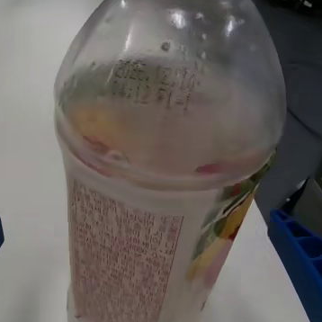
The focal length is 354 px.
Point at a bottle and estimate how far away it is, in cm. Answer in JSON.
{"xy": [167, 194], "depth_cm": 8.6}
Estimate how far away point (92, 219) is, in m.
0.104
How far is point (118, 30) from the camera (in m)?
0.079
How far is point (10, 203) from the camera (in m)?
0.245
